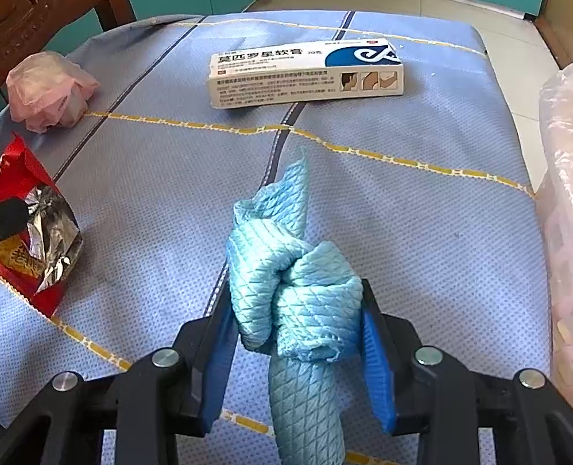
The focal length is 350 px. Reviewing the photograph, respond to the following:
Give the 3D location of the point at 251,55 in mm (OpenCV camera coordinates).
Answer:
(-25, -121, 221)

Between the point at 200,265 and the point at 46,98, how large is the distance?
0.186 meters

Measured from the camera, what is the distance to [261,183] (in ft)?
0.638

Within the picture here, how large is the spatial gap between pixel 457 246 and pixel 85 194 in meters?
0.225

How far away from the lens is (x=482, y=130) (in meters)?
0.197

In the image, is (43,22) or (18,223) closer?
(18,223)

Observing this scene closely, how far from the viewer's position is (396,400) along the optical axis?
69mm

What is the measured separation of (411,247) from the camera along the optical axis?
0.162 meters

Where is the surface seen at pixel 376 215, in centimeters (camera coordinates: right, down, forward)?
(4.5, -0.8, 17.4)

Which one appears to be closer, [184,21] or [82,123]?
[82,123]

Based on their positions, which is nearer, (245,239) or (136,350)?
(245,239)

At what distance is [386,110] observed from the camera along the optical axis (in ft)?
0.709

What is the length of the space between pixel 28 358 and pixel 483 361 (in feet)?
0.744

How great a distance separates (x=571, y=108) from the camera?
0.437 ft

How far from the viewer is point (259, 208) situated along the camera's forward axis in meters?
0.140

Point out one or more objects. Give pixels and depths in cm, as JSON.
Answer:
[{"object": "knotted light-blue cloth", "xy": [293, 289], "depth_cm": 10.3}]

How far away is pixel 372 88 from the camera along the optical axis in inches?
8.67

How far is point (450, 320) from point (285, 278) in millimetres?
83
